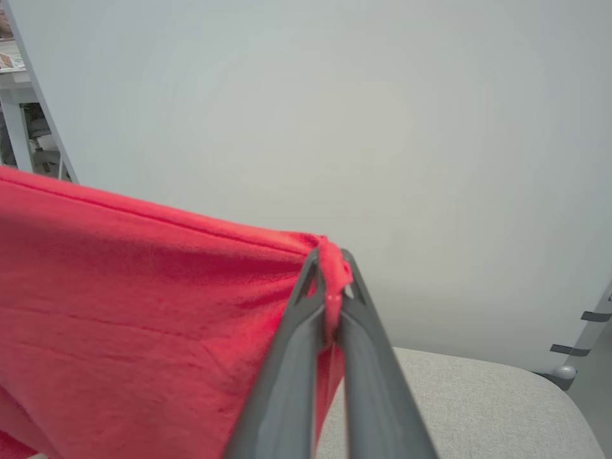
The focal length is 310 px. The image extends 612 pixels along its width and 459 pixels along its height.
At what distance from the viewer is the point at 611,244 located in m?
0.45

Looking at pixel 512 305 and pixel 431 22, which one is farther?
pixel 512 305

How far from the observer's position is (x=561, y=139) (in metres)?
0.41

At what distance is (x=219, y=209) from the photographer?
70.1 cm

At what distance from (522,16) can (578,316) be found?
0.51 metres

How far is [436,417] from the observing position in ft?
1.31

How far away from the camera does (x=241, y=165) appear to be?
24.65 inches

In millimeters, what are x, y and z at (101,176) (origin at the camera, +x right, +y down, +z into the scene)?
(-488, -127, 754)

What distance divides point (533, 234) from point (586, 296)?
6.17 inches

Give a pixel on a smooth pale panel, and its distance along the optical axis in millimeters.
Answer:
[358,159], 536 millimeters

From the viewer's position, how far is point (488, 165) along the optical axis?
1.528ft

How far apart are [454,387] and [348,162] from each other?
38.8 cm

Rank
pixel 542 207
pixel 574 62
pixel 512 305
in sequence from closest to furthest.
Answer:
pixel 574 62
pixel 542 207
pixel 512 305

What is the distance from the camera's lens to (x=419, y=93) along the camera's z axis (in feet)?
1.48

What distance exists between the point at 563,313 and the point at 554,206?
222mm

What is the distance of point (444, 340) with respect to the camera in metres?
0.66

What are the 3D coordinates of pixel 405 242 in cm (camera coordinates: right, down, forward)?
(18.7, 2.5, 58.3)
